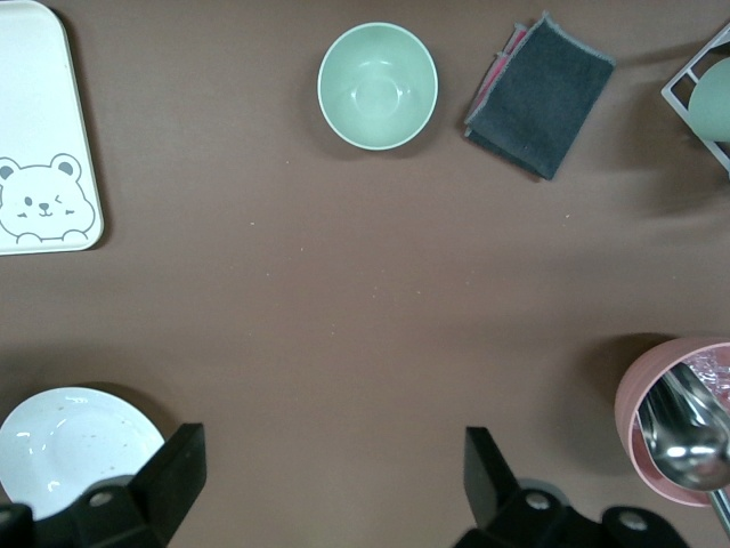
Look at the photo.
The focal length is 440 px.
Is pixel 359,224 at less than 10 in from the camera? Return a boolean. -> False
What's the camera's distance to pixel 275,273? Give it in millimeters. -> 538
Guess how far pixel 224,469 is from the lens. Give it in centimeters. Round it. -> 60
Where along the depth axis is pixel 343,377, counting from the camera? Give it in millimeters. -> 567
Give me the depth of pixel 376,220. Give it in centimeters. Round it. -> 52
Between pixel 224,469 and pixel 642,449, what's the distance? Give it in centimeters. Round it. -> 53
